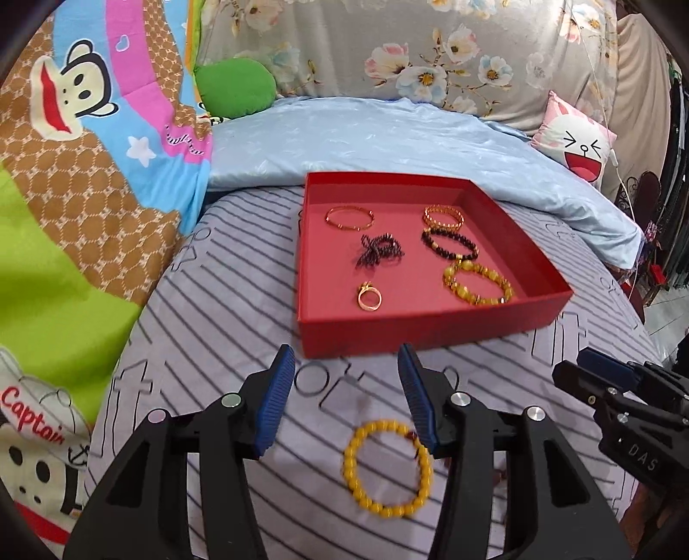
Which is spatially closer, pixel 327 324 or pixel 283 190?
pixel 327 324

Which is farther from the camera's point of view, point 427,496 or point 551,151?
point 551,151

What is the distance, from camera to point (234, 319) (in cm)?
21.2

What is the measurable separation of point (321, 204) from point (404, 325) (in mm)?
239

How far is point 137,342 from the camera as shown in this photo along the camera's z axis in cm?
18.2

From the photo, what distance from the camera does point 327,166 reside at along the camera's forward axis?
1.220 feet

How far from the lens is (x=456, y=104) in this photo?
3.006 feet

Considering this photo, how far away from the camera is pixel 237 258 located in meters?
0.270

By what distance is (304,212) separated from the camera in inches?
9.78

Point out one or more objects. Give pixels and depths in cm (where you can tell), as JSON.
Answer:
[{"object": "yellow bead bracelet", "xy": [388, 470]}, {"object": "light blue quilt", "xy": [388, 133], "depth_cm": 55.0}, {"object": "pink pillow", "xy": [577, 138]}, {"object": "gold chain bracelet", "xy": [444, 216]}, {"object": "amber bead bracelet", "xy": [478, 282]}, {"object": "knotted dark strand", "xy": [379, 250]}]

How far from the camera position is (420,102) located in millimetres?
935

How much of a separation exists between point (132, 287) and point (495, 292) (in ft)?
1.290

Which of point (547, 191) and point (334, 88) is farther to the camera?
point (334, 88)

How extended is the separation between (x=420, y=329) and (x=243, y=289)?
0.163 metres

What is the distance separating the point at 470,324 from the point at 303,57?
1.112 m

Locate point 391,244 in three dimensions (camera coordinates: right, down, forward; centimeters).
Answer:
(5.0, -3.9, 28.4)

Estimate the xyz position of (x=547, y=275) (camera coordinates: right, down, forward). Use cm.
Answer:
(20.4, -0.5, 21.1)

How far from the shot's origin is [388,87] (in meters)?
0.887
